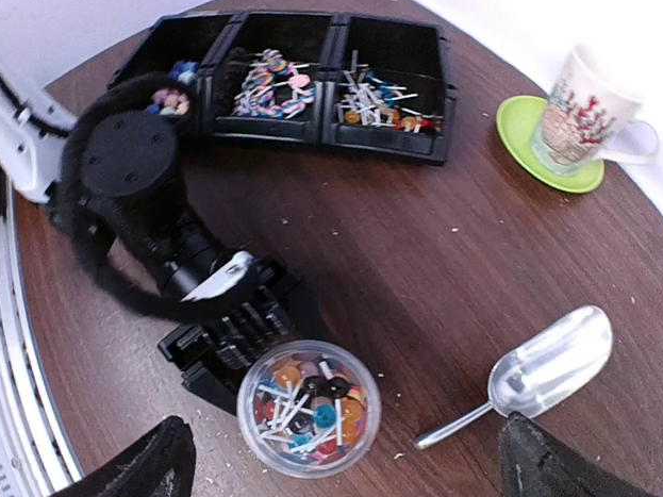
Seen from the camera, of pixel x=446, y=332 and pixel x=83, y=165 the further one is pixel x=446, y=332.
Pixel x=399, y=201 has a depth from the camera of 13 in.
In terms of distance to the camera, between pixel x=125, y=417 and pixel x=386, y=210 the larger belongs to pixel x=386, y=210.
